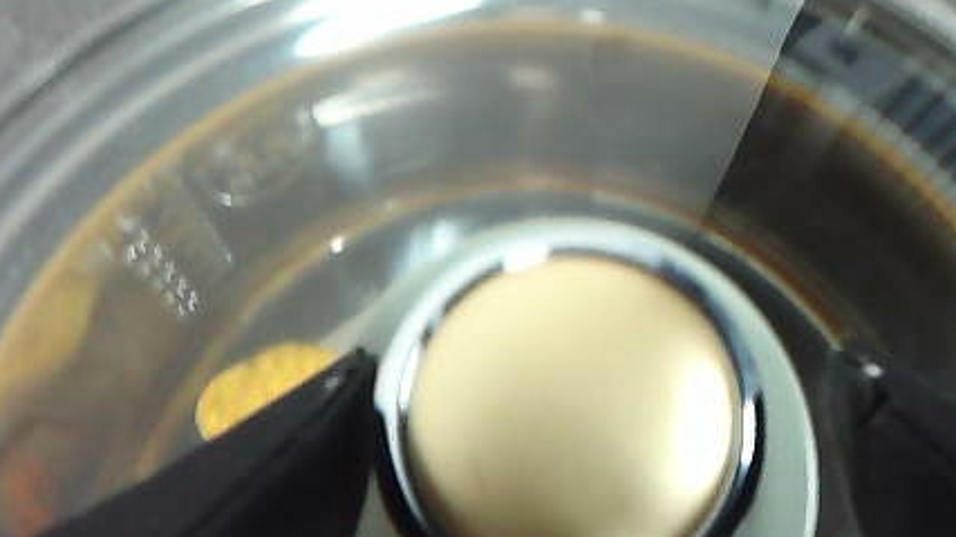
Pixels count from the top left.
* **sideways offset of the knob at <572, 419> from fingertips:** Left by 0.4 centimeters.
* **Tool tip up/down in camera frame to the lid at <547, 63>:** Up.
* **the lid at <547, 63> offset left or right:** Left by 1.3 centimeters.
